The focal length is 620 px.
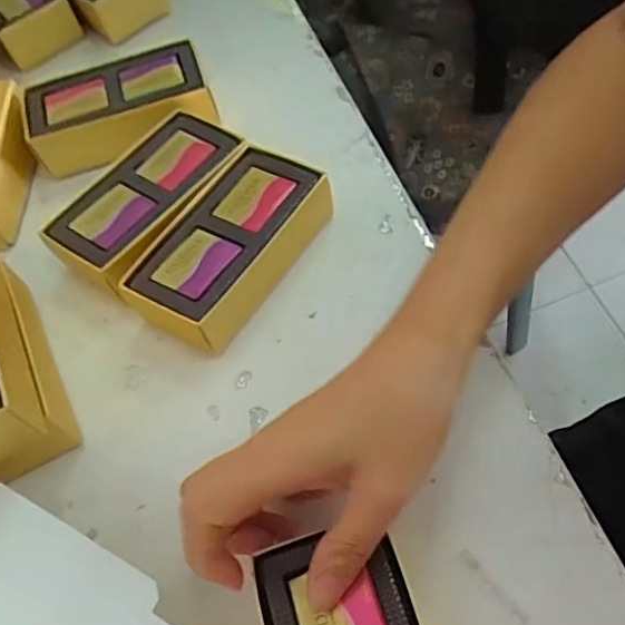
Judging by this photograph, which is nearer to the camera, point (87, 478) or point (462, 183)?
point (87, 478)

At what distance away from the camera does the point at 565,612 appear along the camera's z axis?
231 mm

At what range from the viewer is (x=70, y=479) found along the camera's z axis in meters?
0.313

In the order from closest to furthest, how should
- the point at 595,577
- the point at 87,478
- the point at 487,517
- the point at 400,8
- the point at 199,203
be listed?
the point at 595,577, the point at 487,517, the point at 87,478, the point at 199,203, the point at 400,8

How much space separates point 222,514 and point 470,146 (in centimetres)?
61.8

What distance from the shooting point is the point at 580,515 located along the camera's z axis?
25.3 cm

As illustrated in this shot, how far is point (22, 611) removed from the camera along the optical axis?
250mm

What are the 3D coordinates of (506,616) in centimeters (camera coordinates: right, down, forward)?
(8.0, 12.5, 23.4)

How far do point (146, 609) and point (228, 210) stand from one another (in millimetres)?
208

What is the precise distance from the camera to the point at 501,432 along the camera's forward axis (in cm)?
28.1

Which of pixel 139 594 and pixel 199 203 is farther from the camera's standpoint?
pixel 199 203

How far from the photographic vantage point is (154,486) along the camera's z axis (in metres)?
0.301

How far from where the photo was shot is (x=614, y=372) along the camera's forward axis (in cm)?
105.2

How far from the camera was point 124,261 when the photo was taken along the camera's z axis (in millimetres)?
348

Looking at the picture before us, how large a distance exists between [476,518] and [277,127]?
278 millimetres

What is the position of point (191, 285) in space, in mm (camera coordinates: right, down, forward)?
(-60, -12, 329)

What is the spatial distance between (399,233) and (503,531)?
18.0 centimetres

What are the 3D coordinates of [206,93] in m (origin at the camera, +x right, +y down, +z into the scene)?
(-0.063, -0.132, 0.418)

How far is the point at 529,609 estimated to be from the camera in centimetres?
23.4

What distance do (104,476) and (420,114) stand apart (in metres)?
0.550

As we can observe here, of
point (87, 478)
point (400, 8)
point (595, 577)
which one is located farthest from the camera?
point (400, 8)

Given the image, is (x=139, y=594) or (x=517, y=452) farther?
(x=517, y=452)

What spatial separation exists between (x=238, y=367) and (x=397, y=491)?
139 mm
